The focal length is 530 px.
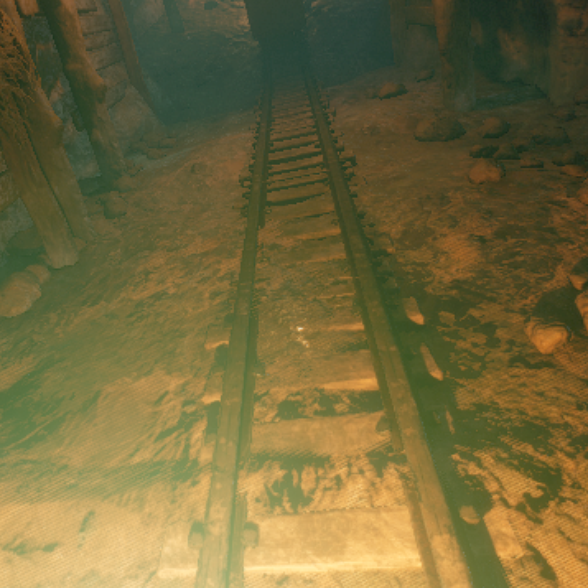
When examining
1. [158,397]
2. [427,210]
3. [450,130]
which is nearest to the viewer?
[158,397]

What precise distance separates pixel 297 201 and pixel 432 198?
1.22 metres

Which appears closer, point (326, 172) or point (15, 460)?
point (15, 460)

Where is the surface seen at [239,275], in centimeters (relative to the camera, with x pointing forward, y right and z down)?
(337, -36, -13)

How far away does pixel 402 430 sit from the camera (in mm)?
2162

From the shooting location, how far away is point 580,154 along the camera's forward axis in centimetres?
433

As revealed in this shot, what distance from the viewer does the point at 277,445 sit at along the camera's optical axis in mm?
2304

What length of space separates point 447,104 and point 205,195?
293 cm

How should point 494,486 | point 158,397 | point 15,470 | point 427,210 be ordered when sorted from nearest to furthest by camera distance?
1. point 494,486
2. point 15,470
3. point 158,397
4. point 427,210

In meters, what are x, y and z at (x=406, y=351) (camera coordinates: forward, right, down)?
(2.61, 0.49, 0.24)

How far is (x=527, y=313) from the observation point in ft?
9.27

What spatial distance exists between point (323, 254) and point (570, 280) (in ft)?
4.56

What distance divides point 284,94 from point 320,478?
7499 mm

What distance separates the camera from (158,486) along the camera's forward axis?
216cm

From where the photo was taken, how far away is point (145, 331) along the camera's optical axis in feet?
10.6

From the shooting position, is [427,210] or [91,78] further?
[91,78]

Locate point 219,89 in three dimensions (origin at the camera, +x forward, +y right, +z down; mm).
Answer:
(9828, -1472, -4050)

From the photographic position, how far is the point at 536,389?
237cm

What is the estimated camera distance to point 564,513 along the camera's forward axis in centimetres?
192

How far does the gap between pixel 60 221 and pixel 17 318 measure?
995 millimetres

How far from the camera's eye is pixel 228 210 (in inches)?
185

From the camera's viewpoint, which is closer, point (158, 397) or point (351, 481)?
point (351, 481)

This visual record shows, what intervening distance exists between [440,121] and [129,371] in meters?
3.91
